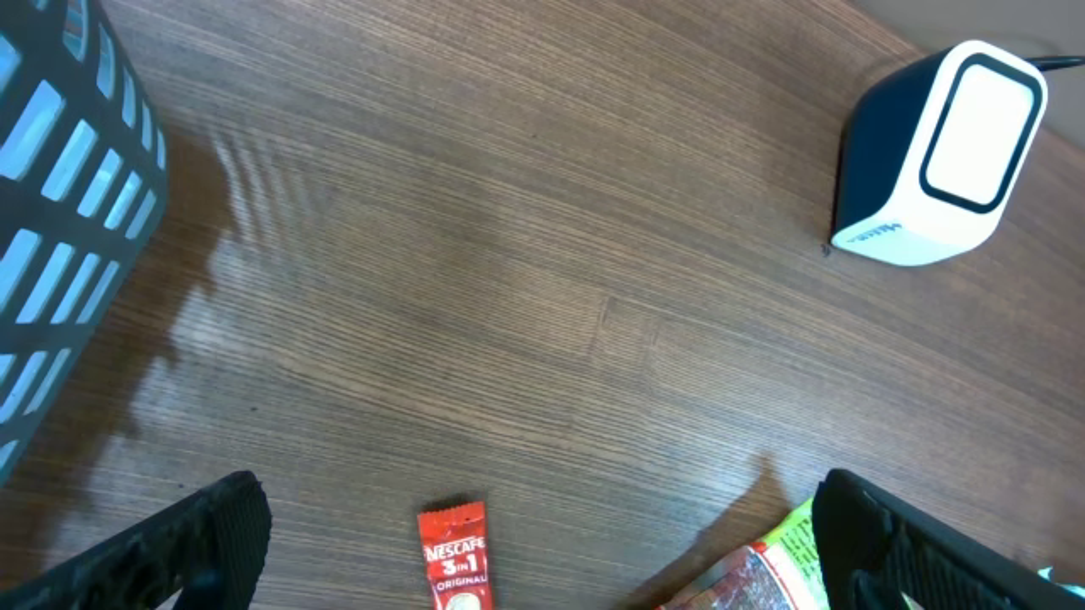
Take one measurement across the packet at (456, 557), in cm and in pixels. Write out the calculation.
True span ≈ 3.0 cm
Endpoints: (425, 560), (484, 555)
Span in pixels = √((484 − 425)² + (560 − 555)²) = 59 px
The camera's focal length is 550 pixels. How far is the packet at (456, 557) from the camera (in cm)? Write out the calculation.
Depth = focal length × true span / span in pixels = 550 × 3.0 / 59 = 28.0 cm
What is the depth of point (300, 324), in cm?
27.9
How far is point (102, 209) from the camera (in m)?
0.21
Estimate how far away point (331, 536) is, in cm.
27.2
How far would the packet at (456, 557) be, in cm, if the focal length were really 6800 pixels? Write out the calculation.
Depth = focal length × true span / span in pixels = 6800 × 3.0 / 59 = 345.8 cm
